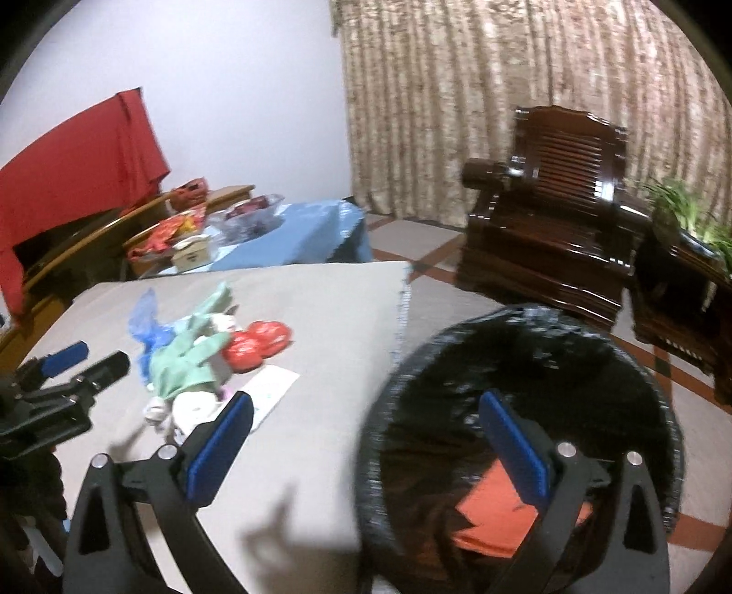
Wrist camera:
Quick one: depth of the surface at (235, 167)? 168.4 centimetres
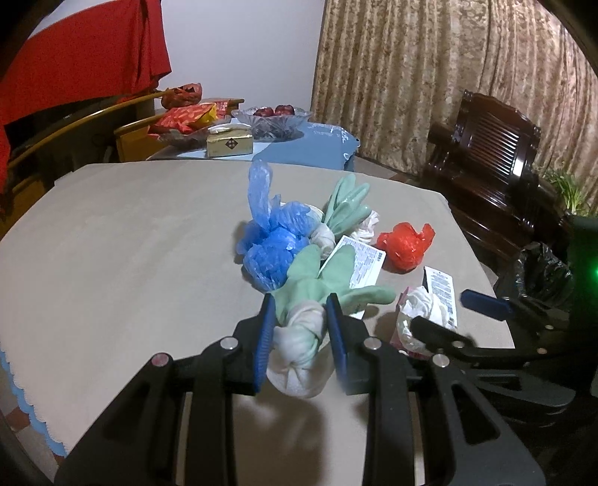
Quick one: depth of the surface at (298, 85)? 199.7 centimetres
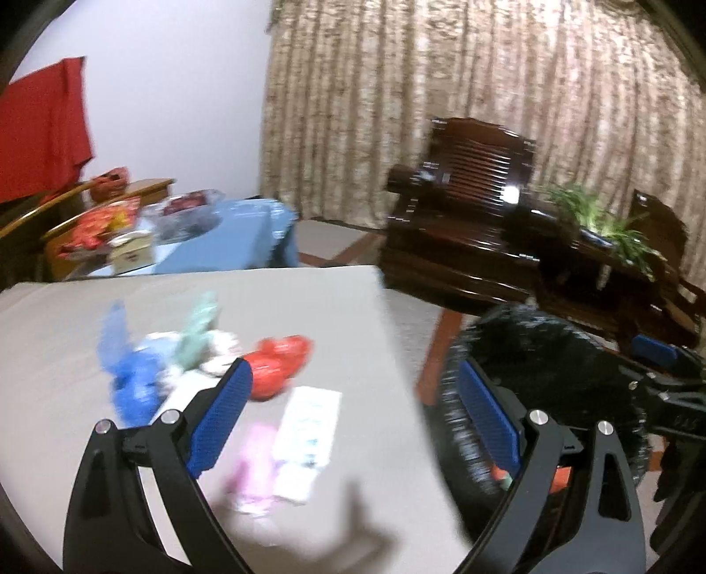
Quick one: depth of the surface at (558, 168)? 131.3 centimetres
